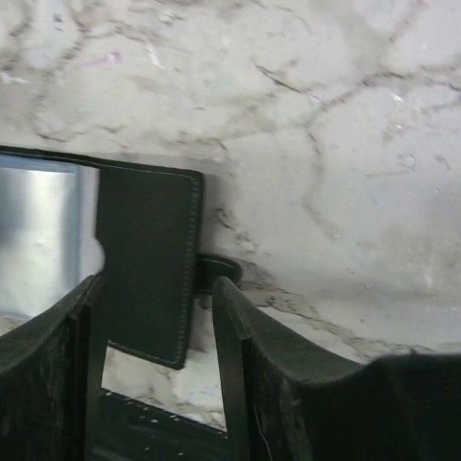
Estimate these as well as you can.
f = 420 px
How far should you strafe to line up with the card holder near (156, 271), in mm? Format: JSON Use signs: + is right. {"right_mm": -4}
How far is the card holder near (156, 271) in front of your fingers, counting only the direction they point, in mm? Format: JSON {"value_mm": 44}
